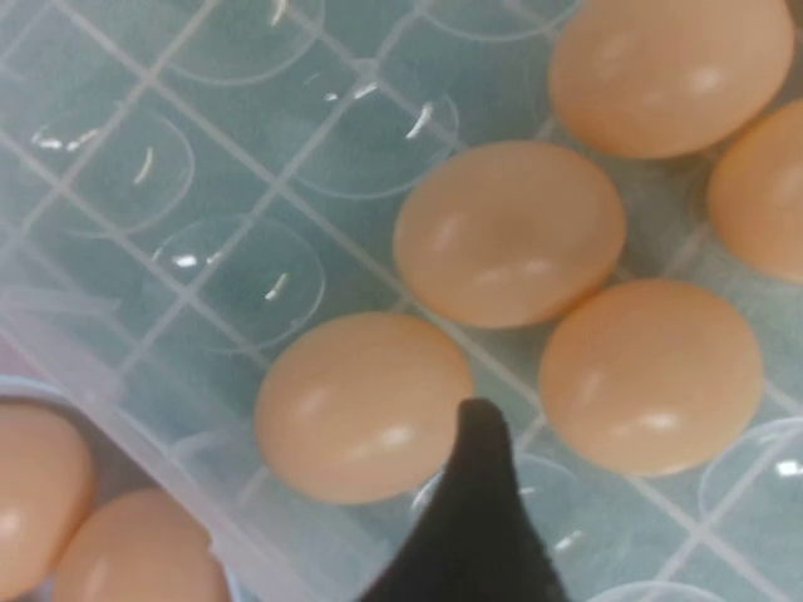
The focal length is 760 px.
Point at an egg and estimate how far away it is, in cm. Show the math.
Location: (653, 378)
Edges: (540, 377), (762, 377)
Apparent size = 762 - 540 = 222 px
True size ≈ 4.7 cm
Distance = focal length · true size / apparent size = 760 · 4.7 / 222 = 16.1 cm
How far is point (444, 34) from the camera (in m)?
0.211
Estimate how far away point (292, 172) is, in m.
0.213
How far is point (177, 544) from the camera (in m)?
0.174
